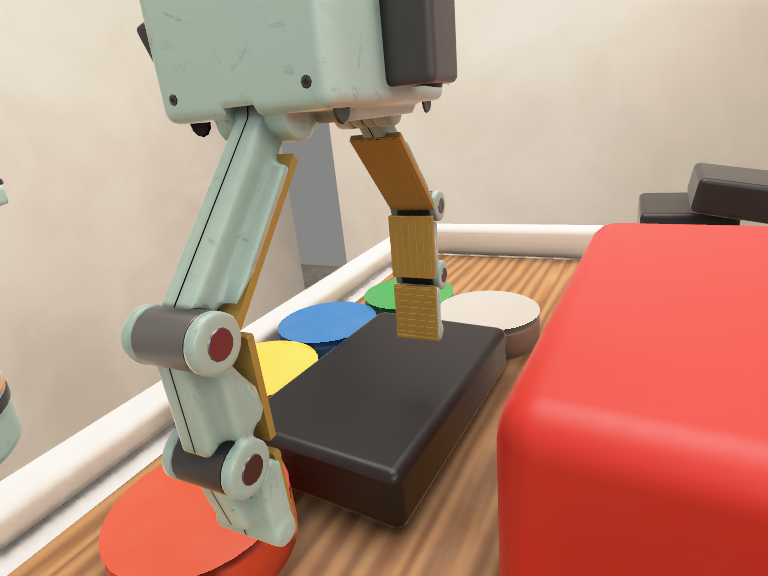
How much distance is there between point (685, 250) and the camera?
0.353 meters

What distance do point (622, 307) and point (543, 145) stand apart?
1417 millimetres

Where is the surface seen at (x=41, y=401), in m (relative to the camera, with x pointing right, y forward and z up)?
(-1.013, 1.437, -0.336)

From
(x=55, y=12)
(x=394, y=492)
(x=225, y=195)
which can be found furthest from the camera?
(x=55, y=12)

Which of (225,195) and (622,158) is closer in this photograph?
(225,195)

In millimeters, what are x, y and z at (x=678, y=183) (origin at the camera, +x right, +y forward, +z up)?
(869, 1435, 308)

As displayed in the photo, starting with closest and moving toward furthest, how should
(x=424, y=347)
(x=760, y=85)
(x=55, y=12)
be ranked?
1. (x=424, y=347)
2. (x=760, y=85)
3. (x=55, y=12)

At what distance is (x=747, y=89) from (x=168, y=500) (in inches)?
63.85

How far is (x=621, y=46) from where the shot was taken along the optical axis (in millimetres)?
1378

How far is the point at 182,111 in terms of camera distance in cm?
18.9

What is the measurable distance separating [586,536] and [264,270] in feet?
7.271

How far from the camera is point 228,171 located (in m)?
0.174

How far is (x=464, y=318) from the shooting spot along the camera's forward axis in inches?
20.08

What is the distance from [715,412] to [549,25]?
1.543m

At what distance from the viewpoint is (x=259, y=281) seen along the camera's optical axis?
7.468 feet

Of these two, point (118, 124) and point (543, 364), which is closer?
point (543, 364)

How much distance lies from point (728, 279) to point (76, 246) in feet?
5.497

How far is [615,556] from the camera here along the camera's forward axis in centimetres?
18.8

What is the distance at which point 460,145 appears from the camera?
1.669 m

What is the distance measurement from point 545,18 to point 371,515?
1.543 meters

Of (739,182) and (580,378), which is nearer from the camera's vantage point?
(580,378)

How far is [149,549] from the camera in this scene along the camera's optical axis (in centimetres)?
26.6

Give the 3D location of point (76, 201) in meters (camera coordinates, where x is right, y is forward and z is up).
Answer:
(-0.943, 1.491, 0.265)
